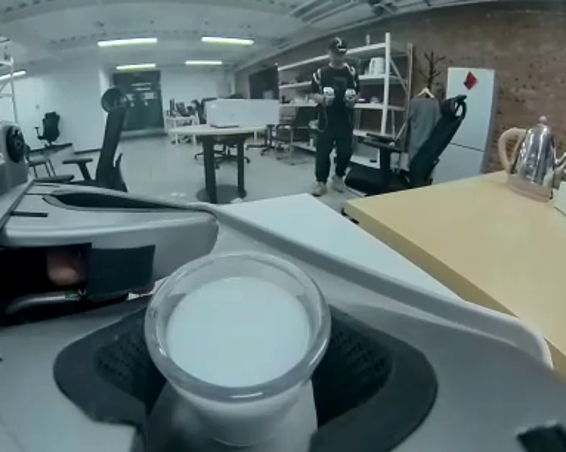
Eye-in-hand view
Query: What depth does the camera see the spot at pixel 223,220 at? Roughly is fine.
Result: That's 26 centimetres.
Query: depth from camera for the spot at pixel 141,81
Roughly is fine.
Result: Approximately 420 centimetres.
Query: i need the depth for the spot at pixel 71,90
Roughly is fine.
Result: Roughly 344 centimetres.
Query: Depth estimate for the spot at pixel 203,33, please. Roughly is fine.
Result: 372 centimetres or so.
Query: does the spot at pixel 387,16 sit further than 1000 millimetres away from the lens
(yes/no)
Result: yes
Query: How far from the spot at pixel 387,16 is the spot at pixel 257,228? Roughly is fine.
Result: It's about 425 centimetres.
